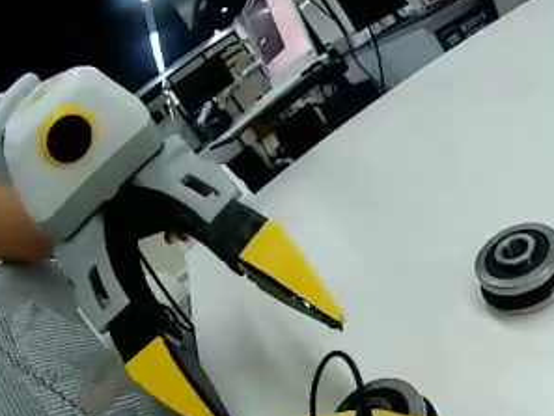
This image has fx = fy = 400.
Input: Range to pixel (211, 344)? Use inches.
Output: 12.4 in
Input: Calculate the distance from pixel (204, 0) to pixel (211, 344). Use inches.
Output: 31.9 in
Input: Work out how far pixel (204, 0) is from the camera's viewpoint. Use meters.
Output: 0.842 m
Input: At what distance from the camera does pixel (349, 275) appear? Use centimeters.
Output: 26.6 cm
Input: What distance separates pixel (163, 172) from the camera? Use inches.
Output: 7.5 in
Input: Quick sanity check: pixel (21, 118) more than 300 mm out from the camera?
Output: no
